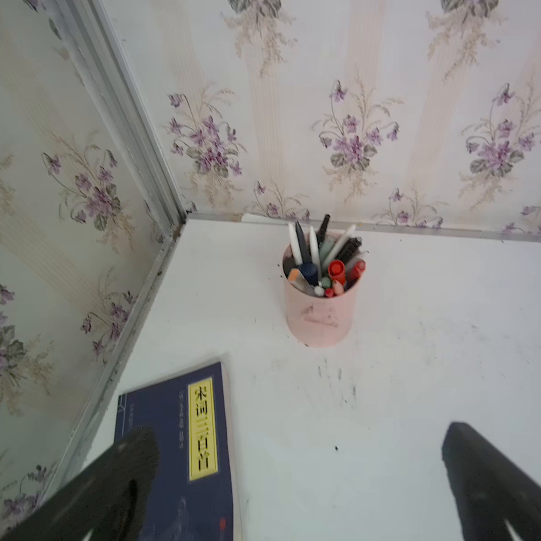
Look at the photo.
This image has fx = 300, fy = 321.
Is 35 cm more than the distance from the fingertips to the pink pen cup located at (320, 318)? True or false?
true
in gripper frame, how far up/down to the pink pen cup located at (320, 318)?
10.9 cm down
